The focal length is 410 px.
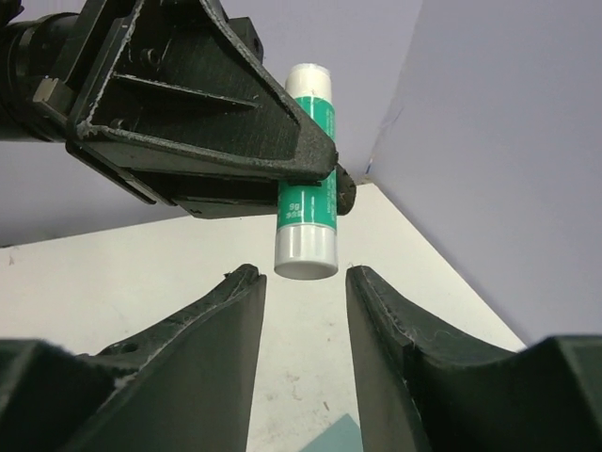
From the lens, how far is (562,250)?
56.9cm

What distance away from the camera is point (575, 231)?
0.550 m

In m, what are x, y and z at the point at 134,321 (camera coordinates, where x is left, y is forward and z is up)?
(0.222, 0.551, -0.128)

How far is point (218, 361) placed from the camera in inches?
3.32

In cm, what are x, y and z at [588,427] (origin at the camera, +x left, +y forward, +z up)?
(-2.1, 2.9, -1.5)

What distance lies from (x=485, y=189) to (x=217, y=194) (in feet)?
1.993

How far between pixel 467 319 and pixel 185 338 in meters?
0.666

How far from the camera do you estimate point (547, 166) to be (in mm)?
566

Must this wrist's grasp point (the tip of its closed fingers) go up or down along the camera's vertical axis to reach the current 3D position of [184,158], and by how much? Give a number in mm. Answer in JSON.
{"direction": "up", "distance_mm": 39}

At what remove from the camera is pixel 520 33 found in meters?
0.561

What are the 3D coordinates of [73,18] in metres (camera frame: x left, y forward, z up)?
(0.096, 0.173, 0.088)

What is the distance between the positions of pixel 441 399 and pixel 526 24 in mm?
655

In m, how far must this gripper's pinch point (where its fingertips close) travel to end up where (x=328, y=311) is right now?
0.487

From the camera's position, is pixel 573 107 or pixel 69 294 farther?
pixel 69 294

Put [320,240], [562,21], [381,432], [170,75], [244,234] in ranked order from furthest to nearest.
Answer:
[244,234] → [562,21] → [170,75] → [320,240] → [381,432]

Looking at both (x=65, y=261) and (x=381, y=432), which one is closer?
(x=381, y=432)

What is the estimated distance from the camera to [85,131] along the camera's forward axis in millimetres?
129

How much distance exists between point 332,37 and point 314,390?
0.539m

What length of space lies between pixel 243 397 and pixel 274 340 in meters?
0.467

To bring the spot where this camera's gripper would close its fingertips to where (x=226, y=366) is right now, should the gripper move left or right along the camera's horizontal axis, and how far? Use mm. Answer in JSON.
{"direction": "left", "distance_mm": 18}

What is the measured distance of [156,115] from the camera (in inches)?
5.61

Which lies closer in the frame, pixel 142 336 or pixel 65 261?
pixel 142 336

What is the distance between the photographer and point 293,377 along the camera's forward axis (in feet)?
1.746

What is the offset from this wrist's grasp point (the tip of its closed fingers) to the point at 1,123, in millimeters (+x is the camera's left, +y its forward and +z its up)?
(141, 42, 65)

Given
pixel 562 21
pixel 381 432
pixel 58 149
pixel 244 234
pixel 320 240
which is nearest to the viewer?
pixel 381 432

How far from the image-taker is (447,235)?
758 millimetres

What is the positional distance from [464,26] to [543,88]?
0.173 m
